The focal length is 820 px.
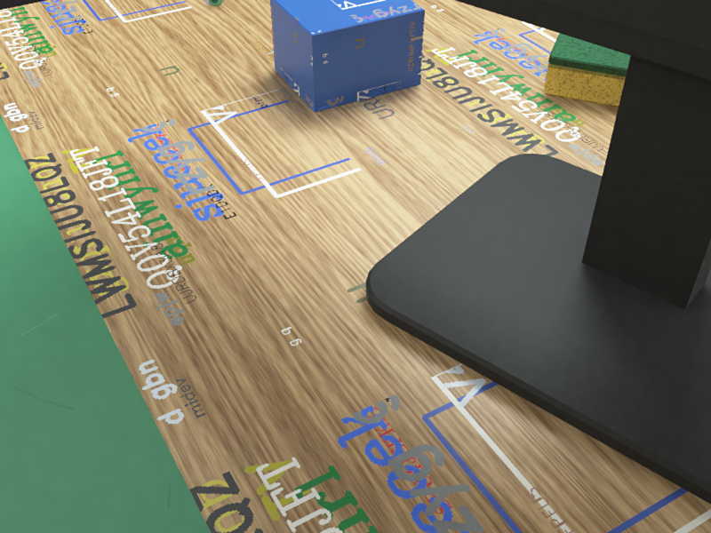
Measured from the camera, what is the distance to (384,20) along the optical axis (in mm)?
535

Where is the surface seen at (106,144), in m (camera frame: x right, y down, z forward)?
(-0.159, -0.078, 0.524)

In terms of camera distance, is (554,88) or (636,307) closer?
(636,307)

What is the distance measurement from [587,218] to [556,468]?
0.162m

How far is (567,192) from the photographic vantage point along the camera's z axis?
468mm

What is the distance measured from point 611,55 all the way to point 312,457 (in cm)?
36.0

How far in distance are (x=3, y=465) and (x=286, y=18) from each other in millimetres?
336

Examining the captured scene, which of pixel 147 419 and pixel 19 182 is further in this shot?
pixel 19 182

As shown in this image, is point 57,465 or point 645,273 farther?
point 645,273

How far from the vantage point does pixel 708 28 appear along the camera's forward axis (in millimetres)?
310

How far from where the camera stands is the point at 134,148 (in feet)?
1.707

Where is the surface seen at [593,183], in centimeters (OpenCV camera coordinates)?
(13.7, -4.8, 47.4)

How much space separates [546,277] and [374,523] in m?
0.159

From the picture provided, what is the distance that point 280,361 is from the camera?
38.3 cm

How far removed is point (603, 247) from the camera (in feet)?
1.337

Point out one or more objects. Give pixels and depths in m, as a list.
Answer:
- box (347,48): 0.534 m

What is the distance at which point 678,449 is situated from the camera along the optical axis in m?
0.333

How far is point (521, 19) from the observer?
1.181 feet
